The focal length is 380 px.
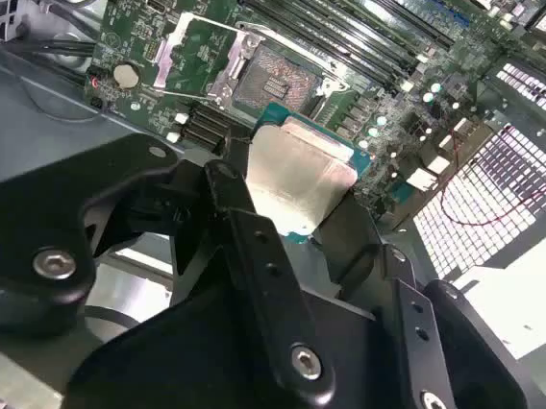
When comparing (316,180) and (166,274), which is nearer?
(316,180)

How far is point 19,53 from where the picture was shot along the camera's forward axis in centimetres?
31.3

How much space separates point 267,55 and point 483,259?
21.8 cm

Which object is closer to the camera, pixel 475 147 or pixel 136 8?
pixel 136 8

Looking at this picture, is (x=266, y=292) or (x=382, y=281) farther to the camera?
(x=382, y=281)

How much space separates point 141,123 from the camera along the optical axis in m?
0.339

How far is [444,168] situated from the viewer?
0.331m

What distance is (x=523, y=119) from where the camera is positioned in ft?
0.927

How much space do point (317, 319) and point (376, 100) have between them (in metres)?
0.278

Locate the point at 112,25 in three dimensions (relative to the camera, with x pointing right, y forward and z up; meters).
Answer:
(-0.124, 0.289, 0.139)

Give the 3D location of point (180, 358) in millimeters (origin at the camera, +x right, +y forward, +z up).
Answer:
(-15, 61, -25)

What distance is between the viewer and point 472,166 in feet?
1.021

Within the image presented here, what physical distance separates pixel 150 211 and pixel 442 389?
0.256 ft

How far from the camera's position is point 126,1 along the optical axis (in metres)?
0.279

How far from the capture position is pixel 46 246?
6.1 centimetres

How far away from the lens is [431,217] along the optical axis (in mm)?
331

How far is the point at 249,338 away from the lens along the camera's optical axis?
0.067m

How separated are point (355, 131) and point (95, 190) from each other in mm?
292

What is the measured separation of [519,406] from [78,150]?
29.3cm

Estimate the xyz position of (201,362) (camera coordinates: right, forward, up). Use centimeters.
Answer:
(-1.2, 6.2, -2.6)

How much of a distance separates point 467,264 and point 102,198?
268mm

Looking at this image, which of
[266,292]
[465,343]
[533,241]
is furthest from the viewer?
[533,241]

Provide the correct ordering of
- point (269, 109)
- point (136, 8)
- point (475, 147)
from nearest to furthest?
1. point (269, 109)
2. point (136, 8)
3. point (475, 147)
